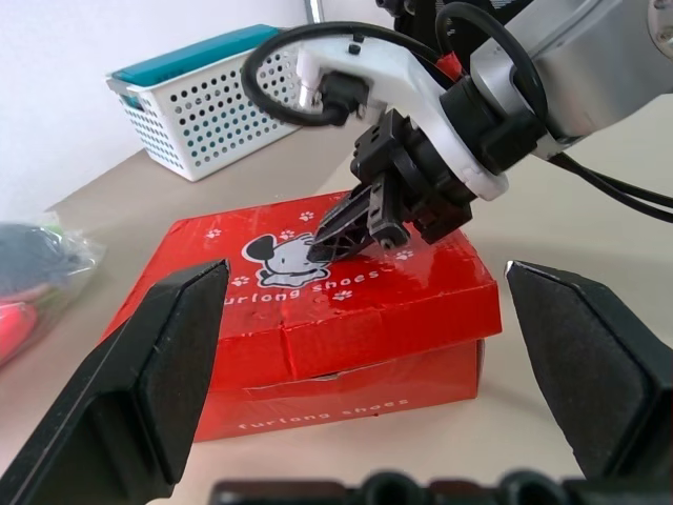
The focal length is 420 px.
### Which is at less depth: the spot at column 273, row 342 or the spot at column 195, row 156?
the spot at column 273, row 342

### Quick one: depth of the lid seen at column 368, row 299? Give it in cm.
20.2 centimetres

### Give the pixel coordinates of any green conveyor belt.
no green conveyor belt visible

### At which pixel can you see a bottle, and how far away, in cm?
no bottle in this image

